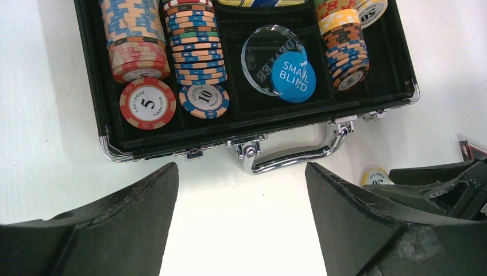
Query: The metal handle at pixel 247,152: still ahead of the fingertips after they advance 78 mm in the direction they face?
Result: No
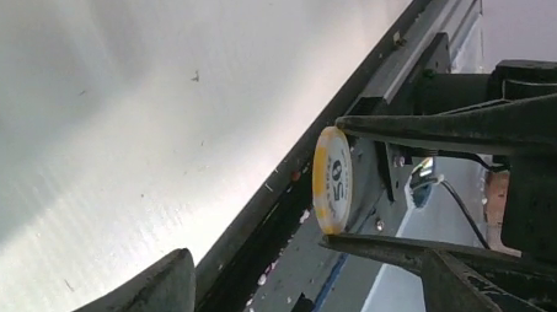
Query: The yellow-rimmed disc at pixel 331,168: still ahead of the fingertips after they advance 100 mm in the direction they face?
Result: No
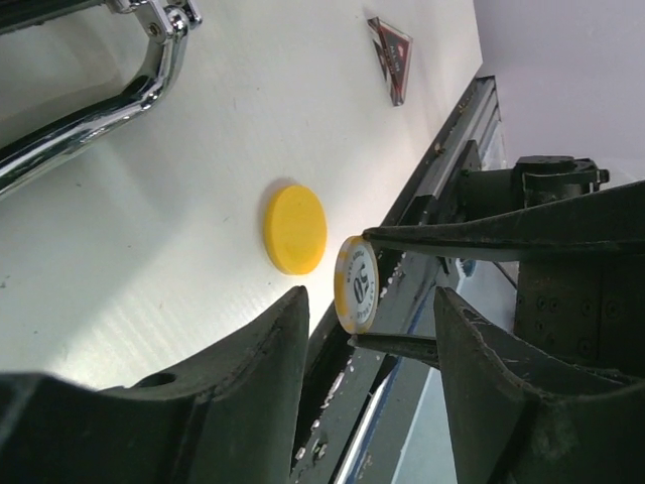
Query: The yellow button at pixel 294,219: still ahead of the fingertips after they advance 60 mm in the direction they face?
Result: Yes
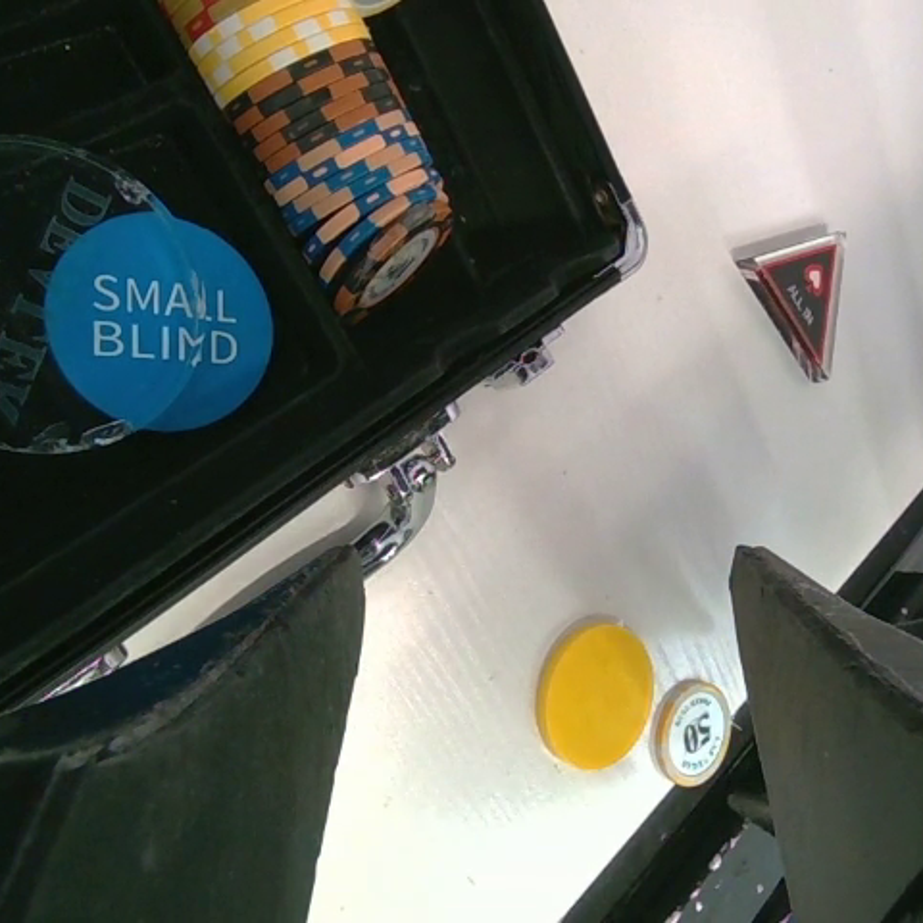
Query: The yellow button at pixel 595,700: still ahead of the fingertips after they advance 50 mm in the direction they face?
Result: No
